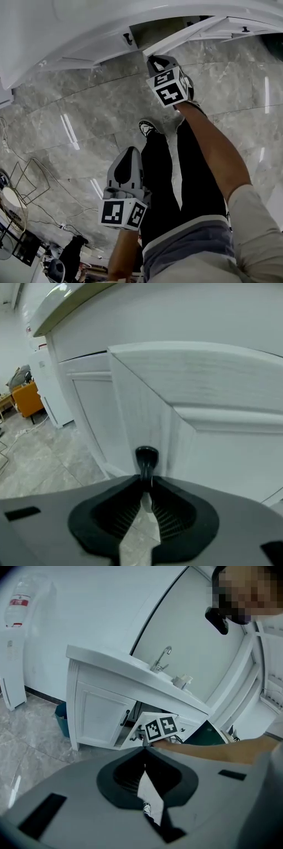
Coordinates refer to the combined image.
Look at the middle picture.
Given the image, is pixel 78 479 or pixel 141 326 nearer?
pixel 141 326

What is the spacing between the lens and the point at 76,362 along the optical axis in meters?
0.22

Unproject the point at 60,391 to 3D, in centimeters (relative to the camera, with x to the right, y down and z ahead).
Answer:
(-86.9, -34.4, 108.0)

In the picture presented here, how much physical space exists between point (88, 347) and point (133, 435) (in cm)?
18.6

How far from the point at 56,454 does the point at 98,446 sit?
2.523 feet

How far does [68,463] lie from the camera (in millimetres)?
799

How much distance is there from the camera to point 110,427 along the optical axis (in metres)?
0.29

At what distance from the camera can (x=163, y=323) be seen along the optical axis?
99mm

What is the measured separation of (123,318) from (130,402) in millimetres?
124

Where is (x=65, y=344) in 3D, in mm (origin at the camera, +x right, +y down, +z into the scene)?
(-171, -174, 201)

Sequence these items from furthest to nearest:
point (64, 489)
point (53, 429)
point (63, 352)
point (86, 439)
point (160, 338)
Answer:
1. point (53, 429)
2. point (64, 489)
3. point (86, 439)
4. point (63, 352)
5. point (160, 338)

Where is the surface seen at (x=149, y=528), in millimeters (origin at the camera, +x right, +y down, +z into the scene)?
(28, 486, 435)

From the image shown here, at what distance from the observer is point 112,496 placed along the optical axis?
0.07m

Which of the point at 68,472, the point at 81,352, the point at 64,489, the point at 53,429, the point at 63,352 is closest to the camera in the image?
the point at 81,352

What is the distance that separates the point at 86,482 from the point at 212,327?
85.6cm

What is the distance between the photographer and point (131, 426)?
9.6 centimetres

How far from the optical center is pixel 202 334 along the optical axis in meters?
0.09

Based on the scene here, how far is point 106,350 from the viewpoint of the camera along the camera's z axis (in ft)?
0.53

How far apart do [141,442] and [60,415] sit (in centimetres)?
140.2

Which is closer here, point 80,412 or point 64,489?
point 80,412

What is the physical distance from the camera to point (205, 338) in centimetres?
8.7

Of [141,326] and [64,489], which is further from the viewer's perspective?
[64,489]

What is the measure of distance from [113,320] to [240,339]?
15.4 cm
